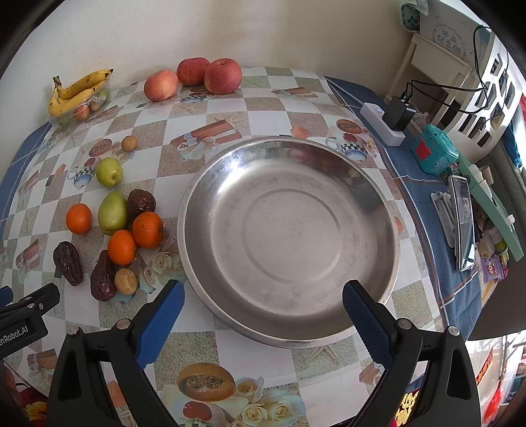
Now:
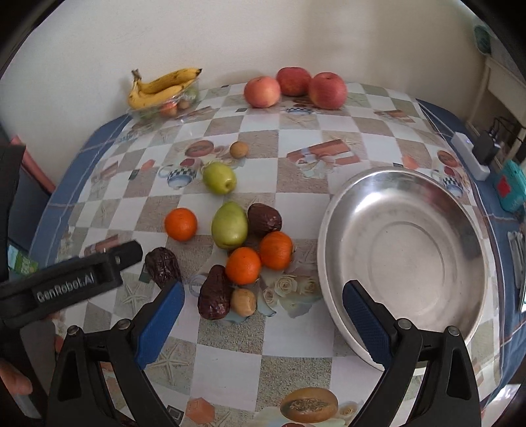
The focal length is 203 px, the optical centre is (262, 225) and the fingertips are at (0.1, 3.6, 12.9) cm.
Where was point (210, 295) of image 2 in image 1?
[96, 277]
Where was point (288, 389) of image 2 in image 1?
[179, 365]
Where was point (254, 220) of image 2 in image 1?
[130, 204]
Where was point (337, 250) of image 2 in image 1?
[205, 224]
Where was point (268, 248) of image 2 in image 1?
[137, 228]
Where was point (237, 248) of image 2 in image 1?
[115, 232]
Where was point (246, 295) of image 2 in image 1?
[124, 274]
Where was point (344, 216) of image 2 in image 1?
[211, 190]
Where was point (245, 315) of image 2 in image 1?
[127, 293]
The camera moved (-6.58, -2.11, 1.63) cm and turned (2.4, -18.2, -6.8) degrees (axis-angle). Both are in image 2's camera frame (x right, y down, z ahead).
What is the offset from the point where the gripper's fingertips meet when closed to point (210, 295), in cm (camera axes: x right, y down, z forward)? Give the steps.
In image 1: (96, 277)
Lens distortion: large, but it mostly cancels out here
Without the rotation = (96, 277) rotated by (-2.4, 18.2, 6.8) degrees = (179, 263)
Shift in y = 263 - 295 = -32 px
Pixels from centre = 263 - 225 = 38 px
Depth = (focal length * move down - pixels from centre * move ahead) / shift = (203 * (-2.11) - 38 * 1.63) / (-32) = (-428.33 - 61.94) / (-32) = -490.27 / (-32) = 15.3 cm
Right of the camera ~ -4.2 cm
Down from the camera ~ 5.7 cm
Offset = (right, down, depth) - fingertips = (-4.2, 5.7, 15.3) - (0.1, 3.6, 12.9) = (-4.3, 2.1, 2.4) cm
Would closing now pinch that exact spot? no
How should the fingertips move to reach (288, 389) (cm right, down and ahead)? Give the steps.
In image 1: (179, 365)
Lens distortion: too large to triangulate
Depth ~ 13.6 cm
Right of the camera ~ 2.4 cm
Down from the camera ~ 14.7 cm
Offset = (right, down, depth) - fingertips = (2.4, 14.7, 13.6) - (0.1, 3.6, 12.9) = (2.3, 11.1, 0.7) cm
Would closing now pinch that exact spot? no
